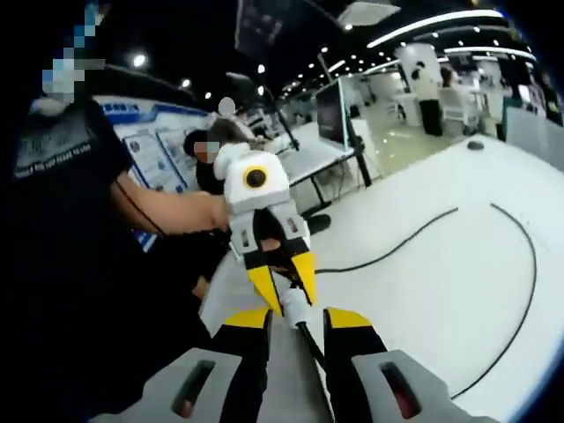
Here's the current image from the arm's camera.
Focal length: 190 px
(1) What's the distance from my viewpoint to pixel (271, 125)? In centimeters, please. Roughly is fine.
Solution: Estimated at 401 cm.
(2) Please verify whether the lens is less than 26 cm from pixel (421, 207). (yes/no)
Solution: no
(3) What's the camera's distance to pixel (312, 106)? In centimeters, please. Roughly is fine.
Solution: Around 469 cm.
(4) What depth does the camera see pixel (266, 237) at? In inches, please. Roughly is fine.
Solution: 9 in or so.
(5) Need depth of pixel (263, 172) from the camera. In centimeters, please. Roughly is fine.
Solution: Close to 19 cm.
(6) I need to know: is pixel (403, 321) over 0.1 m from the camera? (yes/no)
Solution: yes
